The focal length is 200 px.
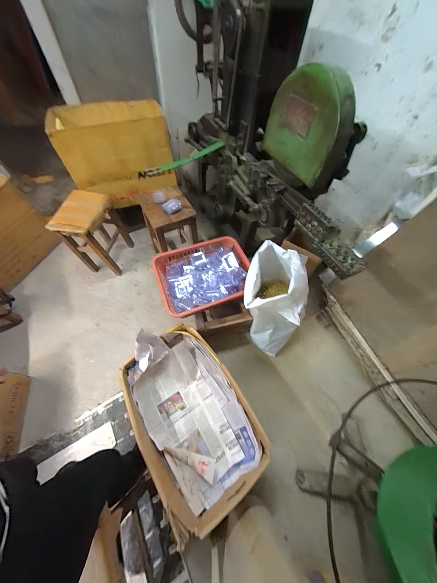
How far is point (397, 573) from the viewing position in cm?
49.8

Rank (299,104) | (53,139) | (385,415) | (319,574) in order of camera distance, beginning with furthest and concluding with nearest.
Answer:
1. (385,415)
2. (53,139)
3. (319,574)
4. (299,104)

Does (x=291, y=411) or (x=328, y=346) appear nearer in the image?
(x=291, y=411)

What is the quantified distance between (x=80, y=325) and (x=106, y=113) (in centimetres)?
124.8

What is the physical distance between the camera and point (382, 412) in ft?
3.712

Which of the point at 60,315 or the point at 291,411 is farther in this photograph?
the point at 60,315

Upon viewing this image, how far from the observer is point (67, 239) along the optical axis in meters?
1.169

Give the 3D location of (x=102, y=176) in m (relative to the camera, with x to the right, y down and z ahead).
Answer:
(-0.678, -0.674, 1.184)

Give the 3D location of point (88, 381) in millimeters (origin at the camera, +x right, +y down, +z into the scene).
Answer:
(-710, 491, 1105)

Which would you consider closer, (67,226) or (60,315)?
(67,226)

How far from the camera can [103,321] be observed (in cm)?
128.6

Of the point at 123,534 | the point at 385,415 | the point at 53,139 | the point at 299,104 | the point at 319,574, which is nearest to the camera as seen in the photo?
the point at 299,104

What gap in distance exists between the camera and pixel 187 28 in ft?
3.419

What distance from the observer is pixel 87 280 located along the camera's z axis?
1.394 m

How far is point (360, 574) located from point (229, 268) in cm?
135.6

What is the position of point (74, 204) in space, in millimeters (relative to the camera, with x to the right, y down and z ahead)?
(-830, -501, 1167)

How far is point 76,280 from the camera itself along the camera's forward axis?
54.60 inches

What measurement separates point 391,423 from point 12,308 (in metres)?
2.273

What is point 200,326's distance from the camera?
1.063 metres

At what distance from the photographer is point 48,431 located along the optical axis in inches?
38.67

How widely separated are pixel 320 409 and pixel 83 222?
1.627m

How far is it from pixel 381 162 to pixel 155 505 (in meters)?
1.989

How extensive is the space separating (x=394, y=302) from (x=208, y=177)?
1.386 meters
